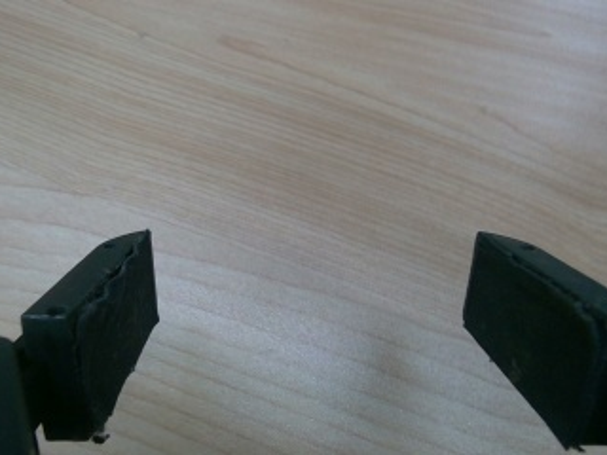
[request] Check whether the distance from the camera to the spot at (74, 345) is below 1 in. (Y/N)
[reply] N
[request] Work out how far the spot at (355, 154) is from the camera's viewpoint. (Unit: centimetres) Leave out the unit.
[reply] 16.3
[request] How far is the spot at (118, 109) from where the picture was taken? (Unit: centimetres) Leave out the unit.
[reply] 16.3
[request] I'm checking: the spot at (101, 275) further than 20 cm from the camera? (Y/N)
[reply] N
